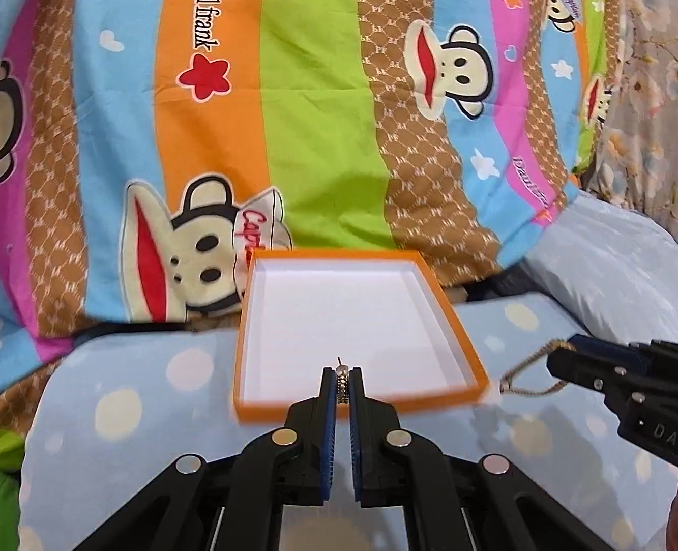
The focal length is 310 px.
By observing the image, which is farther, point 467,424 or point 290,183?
point 290,183

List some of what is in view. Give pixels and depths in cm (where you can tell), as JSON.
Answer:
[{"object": "empty orange box", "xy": [405, 338], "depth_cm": 30.4}, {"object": "small silver earring", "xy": [340, 378]}, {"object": "bright striped cartoon-monkey quilt", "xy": [321, 116], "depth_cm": 35.7}]

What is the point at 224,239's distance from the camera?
1.099 ft

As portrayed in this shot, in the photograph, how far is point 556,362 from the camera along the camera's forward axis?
14.0 cm

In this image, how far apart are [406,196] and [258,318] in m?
0.248

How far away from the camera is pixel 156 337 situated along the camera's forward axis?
0.916 feet

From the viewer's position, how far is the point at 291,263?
37.1cm

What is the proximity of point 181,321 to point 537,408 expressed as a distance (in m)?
0.390

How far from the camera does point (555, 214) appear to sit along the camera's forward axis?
0.509 m

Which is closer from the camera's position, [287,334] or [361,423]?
[361,423]

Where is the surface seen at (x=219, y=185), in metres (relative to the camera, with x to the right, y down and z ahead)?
(-0.134, -0.102, 0.325)

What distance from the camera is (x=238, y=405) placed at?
0.649ft

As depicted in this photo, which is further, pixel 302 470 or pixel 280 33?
pixel 280 33

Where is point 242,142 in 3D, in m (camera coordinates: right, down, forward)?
(-0.111, -0.154, 0.326)

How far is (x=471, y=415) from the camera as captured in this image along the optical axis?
0.763 feet

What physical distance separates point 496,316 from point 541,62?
0.675 metres

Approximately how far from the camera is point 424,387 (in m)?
0.254

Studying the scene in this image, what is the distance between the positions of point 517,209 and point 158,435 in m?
0.556
